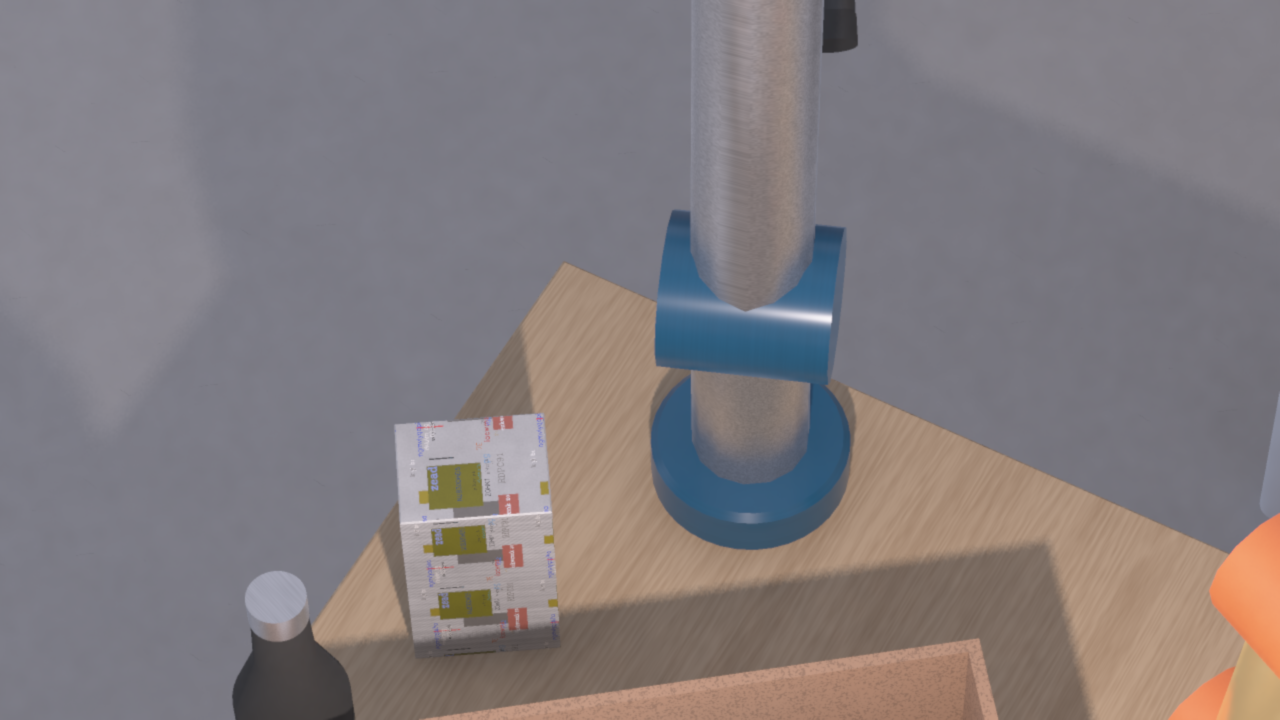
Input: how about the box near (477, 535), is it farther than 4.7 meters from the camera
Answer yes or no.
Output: no
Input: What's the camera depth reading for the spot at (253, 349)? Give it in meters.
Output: 3.30 meters
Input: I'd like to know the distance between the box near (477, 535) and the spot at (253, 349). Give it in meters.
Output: 1.05 meters
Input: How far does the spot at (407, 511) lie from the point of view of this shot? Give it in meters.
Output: 2.27 meters
